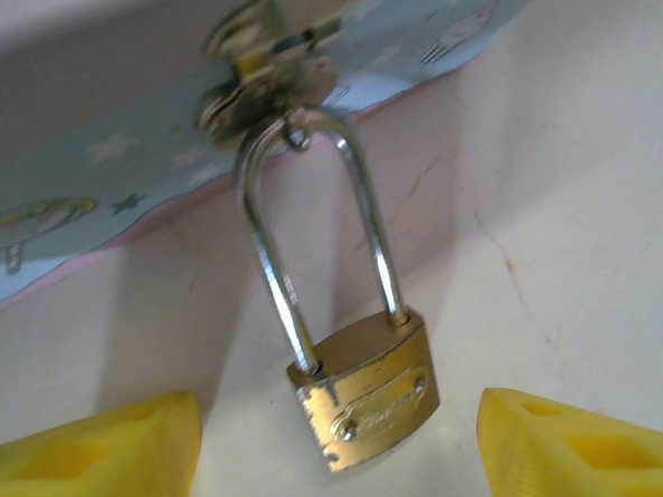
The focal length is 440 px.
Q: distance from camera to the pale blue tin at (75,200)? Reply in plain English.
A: The estimated depth of the pale blue tin at (75,200) from the camera is 0.061 metres.
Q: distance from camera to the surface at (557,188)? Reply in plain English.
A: The estimated depth of the surface at (557,188) from the camera is 0.130 metres.
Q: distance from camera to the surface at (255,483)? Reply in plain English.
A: The estimated depth of the surface at (255,483) from the camera is 0.097 metres.
